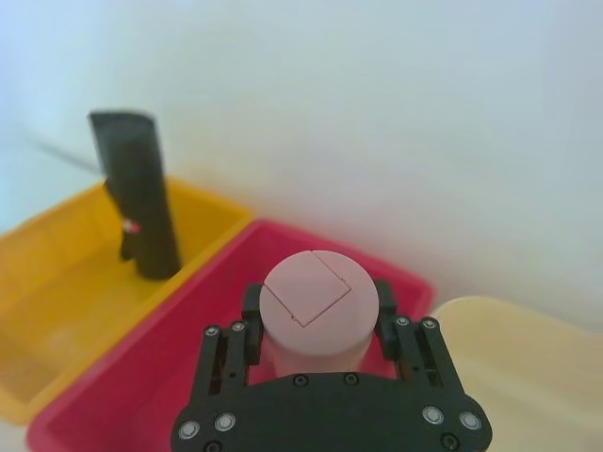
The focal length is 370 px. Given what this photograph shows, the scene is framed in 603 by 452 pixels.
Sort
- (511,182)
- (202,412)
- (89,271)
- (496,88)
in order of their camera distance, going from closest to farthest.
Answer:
(202,412) → (496,88) → (511,182) → (89,271)

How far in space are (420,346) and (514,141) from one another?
7.11 inches

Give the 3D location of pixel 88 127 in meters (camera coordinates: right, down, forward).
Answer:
(-0.296, -0.136, 0.505)

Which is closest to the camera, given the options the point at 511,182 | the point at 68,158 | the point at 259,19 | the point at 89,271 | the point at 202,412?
the point at 202,412

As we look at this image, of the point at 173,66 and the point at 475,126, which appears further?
the point at 173,66

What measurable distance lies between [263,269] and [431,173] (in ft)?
0.621

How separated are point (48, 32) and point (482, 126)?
491 mm

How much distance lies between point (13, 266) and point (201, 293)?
192 mm

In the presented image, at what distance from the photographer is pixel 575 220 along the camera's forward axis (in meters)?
0.260

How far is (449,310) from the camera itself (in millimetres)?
286

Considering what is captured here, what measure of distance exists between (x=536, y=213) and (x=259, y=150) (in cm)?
24.9

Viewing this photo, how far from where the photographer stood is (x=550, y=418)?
0.960ft

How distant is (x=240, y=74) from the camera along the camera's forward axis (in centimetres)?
33.9

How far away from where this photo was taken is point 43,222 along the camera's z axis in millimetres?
354

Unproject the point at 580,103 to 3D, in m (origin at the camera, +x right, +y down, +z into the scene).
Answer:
(0.167, -0.074, 0.220)

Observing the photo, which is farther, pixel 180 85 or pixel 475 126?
pixel 180 85

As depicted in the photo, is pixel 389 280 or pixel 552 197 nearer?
pixel 552 197

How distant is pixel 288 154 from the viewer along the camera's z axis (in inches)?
14.21

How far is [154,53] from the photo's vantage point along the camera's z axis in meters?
0.376

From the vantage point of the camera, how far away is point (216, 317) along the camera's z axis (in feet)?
1.104

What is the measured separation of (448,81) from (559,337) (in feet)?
0.676

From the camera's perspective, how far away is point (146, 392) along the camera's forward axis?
0.920ft

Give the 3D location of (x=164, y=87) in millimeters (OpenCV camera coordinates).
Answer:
(-148, -148, 393)
